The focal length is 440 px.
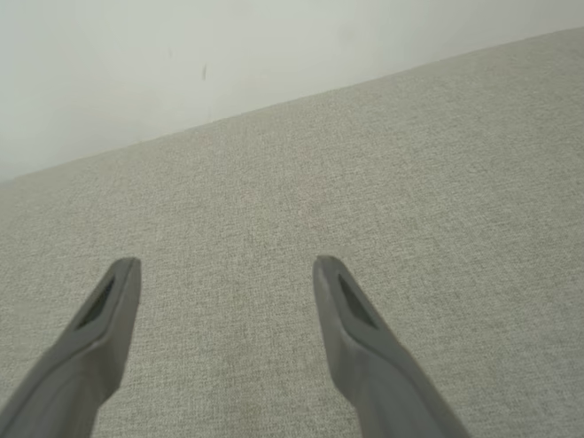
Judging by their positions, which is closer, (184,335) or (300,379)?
(300,379)

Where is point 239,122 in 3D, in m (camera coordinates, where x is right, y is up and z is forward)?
(-0.049, 0.089, 0.399)

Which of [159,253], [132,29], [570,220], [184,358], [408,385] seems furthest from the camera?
[132,29]

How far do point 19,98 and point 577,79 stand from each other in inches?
23.22

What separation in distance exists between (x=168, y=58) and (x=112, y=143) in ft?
0.475

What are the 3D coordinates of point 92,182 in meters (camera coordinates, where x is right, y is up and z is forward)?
(-0.173, 0.032, 0.360)

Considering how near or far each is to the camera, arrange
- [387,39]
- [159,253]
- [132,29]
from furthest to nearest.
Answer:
[387,39]
[132,29]
[159,253]

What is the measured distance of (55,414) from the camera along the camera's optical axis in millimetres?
63

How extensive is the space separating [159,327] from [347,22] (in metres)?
0.433

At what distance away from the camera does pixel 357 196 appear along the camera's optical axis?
0.884 ft

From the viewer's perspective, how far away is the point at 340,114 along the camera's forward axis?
359mm

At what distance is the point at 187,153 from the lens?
1.191 ft

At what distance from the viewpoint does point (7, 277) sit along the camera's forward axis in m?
0.272

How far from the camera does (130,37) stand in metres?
0.496

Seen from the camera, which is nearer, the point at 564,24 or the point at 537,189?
the point at 537,189

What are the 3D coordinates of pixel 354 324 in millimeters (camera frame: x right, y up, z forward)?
(11, -20, 84)

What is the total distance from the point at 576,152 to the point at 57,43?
52.3 centimetres

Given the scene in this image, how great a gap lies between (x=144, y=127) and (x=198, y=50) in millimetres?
127

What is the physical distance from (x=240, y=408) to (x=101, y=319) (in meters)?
0.121

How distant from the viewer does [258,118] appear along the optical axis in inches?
15.61

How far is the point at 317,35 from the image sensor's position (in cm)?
52.2

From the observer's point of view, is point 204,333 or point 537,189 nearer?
point 204,333

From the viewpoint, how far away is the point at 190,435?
17.9 cm
